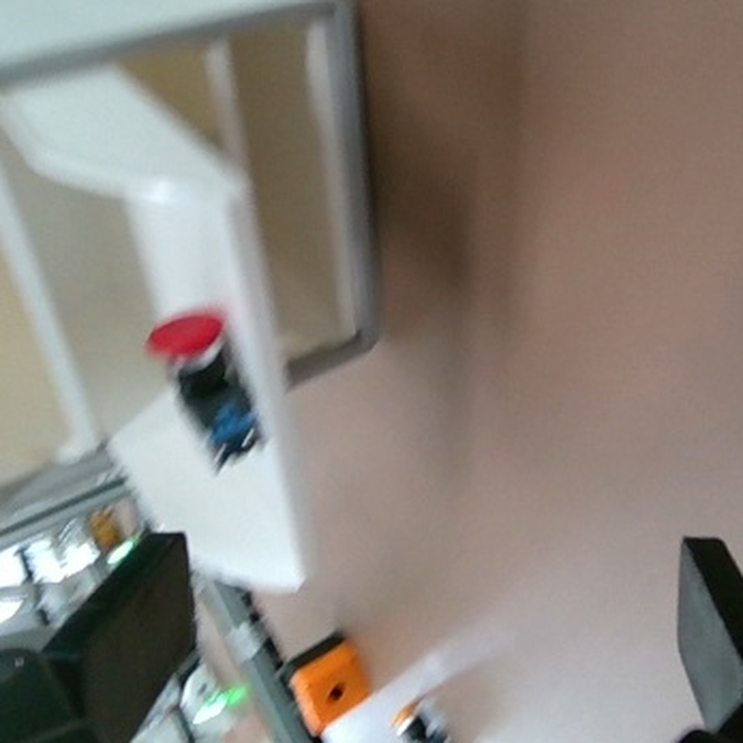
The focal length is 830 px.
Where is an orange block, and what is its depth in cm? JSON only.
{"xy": [330, 681], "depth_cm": 105.7}
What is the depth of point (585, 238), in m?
0.405
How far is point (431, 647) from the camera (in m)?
0.804
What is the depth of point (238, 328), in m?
0.393
